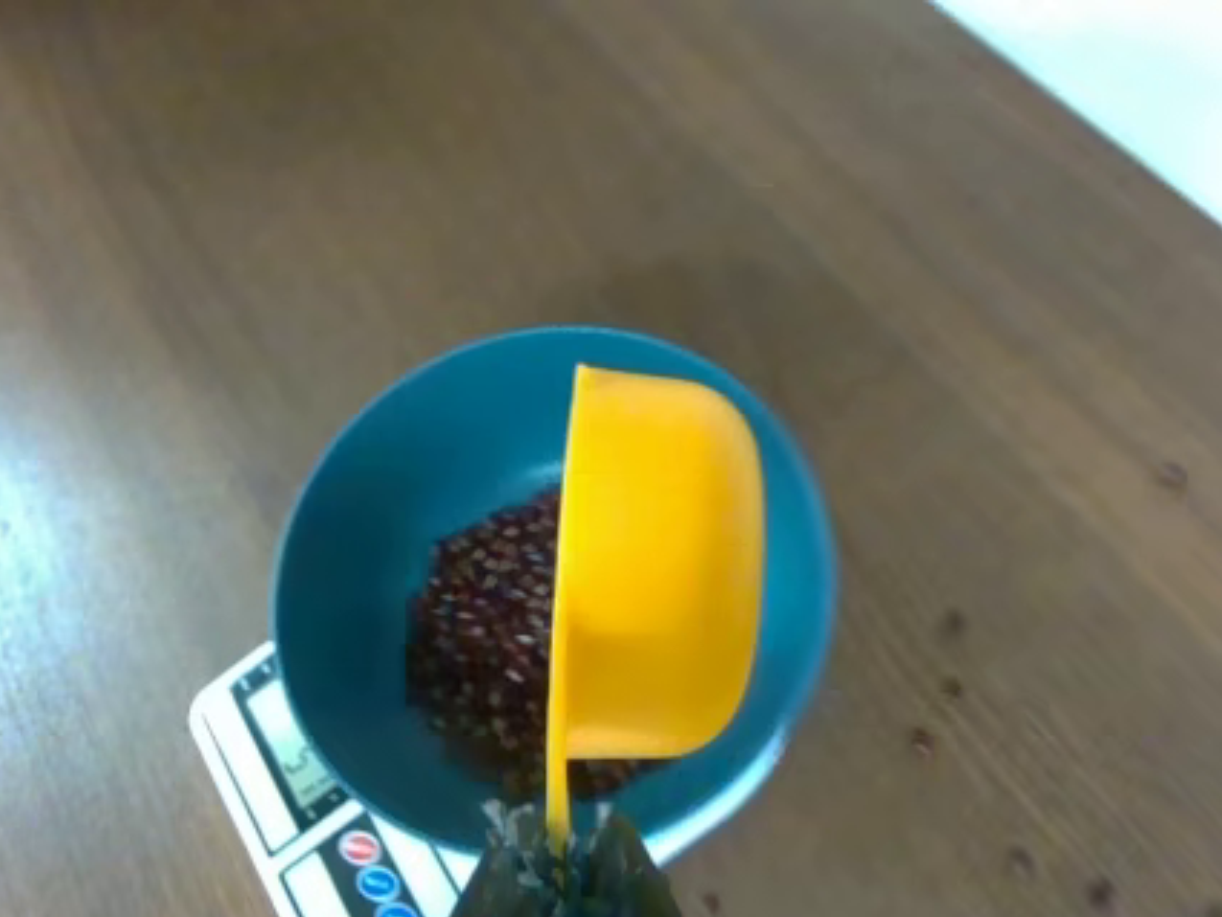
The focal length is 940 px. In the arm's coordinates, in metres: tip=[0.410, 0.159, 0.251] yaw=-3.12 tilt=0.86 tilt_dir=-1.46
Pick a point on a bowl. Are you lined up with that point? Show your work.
Bowl: at (360, 547)
Spot straight below the gripper: (659, 915)
Gap right in the picture ~ -0.099 m
Gap up in the picture ~ 0.116 m
Picture right, in the arm's axes = (cos(yaw), sin(yaw)) = (cos(-3.12), sin(-3.12)) = (-1.000, -0.022)
Picture up, in the arm's axes = (-sin(yaw), cos(yaw)) = (0.022, -1.000)
Move = gap right * picture right + gap up * picture up = -0.099 * (-1.000, -0.022) + 0.116 * (0.022, -1.000) = (0.102, -0.114) m
Goal = tip + move = (0.410, 0.159) + (0.102, -0.114) = (0.512, 0.045) m
Distance to move = sqrt(0.102**2 + (-0.114)**2) = 0.153 m
Lined up (within 0.02 m)? 0.153 >= 0.02, so no
